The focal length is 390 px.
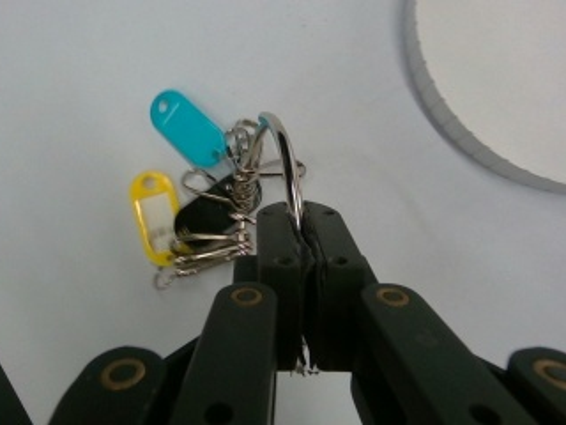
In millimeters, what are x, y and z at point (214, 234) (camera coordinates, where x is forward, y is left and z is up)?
(183, 33, -11)

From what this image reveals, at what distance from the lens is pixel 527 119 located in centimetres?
18.6

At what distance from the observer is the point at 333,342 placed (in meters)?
0.08

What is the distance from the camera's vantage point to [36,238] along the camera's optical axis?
0.625ft

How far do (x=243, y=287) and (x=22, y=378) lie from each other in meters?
0.18

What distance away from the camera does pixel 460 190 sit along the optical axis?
196 mm

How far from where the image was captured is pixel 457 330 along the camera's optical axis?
191 millimetres

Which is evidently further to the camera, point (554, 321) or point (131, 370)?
point (554, 321)

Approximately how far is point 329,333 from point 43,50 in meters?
0.21

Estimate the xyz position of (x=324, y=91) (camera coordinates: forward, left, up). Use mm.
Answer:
(199, -21, 62)

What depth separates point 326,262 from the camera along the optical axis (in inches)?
3.21

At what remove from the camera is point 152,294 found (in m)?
0.19

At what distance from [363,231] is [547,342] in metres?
0.10

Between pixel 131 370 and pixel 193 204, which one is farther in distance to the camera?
pixel 193 204

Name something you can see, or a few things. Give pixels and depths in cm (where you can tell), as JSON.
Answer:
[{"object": "blue tag", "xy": [190, 128], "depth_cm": 18.9}, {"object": "yellow tag", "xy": [151, 216], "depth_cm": 18.6}, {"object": "metal key ring", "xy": [283, 151]}]

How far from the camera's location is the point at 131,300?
18.9cm

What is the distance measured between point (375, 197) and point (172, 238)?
0.10m
